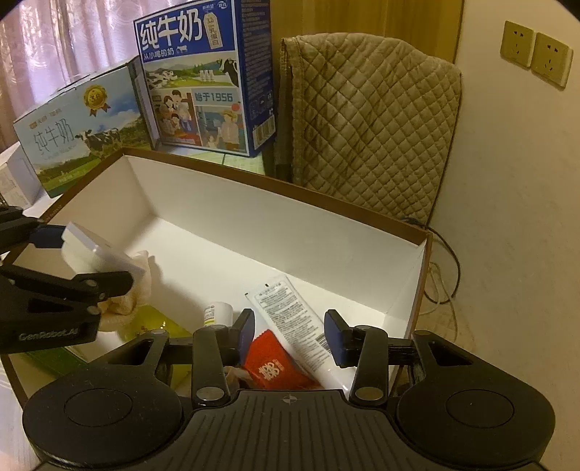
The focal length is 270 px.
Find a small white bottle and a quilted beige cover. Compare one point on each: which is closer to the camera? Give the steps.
Small white bottle: pixel (217, 313), depth ≈ 23.3 cm
Quilted beige cover: pixel (369, 120), depth ≈ 49.8 cm
Comparison: 23.3 < 49.8
Answer: small white bottle
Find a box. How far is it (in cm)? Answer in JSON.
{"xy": [275, 225], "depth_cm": 23.6}
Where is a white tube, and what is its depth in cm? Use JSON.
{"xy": [290, 312], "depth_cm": 25.2}
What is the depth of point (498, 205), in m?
0.46
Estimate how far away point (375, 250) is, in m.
0.20
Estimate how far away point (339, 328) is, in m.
0.10
